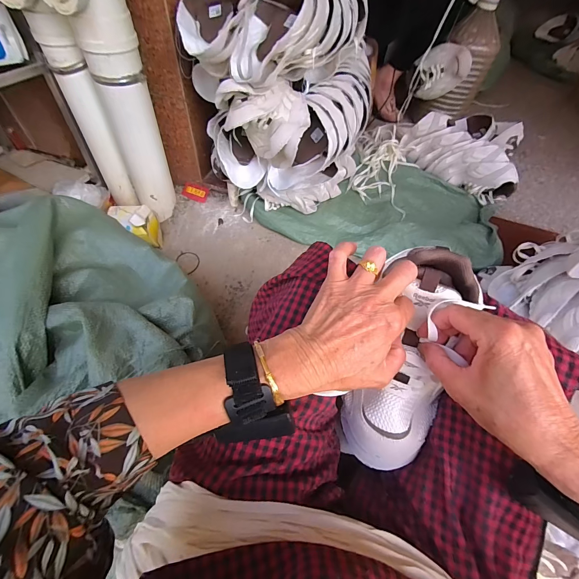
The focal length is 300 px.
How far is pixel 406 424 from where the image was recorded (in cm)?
30.7

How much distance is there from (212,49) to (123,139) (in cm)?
33.7

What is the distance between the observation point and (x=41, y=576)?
0.498 ft

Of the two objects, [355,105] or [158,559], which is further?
[355,105]

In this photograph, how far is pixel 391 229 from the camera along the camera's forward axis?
33.79 inches

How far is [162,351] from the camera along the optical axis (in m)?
0.453

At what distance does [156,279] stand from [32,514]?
0.500m

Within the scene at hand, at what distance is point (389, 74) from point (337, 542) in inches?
54.10

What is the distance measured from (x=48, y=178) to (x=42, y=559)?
116.8 centimetres

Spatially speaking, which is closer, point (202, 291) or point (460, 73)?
point (202, 291)

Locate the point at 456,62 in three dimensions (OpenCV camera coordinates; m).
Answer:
(0.551, -0.749, 1.000)

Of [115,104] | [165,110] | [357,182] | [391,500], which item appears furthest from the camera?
[357,182]

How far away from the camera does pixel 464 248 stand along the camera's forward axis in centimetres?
83.3

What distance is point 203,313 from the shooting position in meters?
0.542

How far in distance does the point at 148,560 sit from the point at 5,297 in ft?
1.627

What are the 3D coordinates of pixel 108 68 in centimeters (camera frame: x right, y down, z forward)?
(-37.4, -45.8, 62.8)

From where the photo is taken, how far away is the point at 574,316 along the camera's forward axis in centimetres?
56.0

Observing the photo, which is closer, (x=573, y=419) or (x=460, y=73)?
(x=573, y=419)

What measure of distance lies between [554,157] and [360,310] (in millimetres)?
1451

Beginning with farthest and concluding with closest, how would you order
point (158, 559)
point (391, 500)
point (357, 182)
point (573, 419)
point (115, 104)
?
point (357, 182), point (115, 104), point (391, 500), point (158, 559), point (573, 419)

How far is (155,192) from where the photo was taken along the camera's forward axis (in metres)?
0.887

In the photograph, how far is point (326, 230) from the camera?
87.9 cm

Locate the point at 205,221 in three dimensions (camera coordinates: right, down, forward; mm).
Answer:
(-259, -210, 942)
